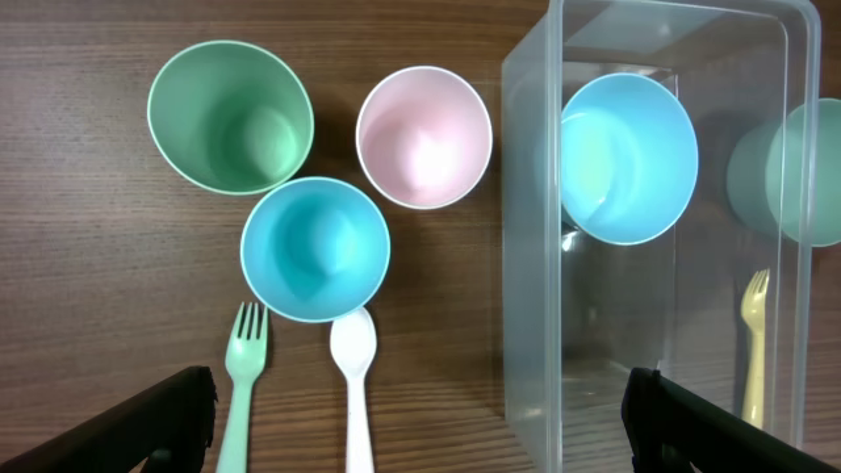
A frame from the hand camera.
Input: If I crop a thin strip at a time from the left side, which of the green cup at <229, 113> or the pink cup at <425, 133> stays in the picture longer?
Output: the pink cup
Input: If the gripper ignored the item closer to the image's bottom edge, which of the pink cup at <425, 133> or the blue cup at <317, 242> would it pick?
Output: the pink cup
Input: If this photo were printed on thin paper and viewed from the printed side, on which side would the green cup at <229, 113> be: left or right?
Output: left
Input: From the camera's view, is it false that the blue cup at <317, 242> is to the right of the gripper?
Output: yes
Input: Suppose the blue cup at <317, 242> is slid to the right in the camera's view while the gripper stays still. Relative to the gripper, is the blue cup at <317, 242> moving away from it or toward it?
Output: toward it
